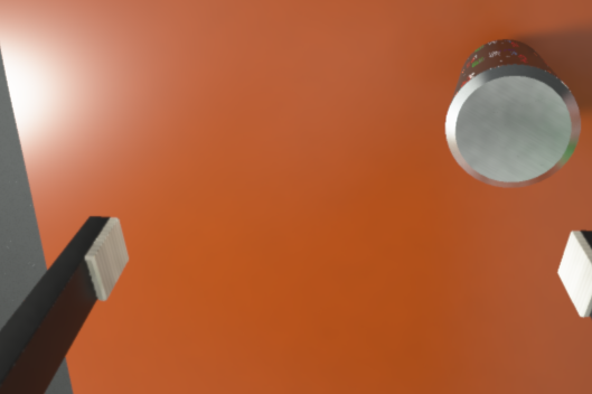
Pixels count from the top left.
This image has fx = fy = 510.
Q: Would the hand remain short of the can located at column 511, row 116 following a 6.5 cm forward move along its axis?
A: Yes.
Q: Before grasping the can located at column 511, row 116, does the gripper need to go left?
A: No.
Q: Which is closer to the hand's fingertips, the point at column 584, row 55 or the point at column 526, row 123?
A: Should be the point at column 526, row 123.
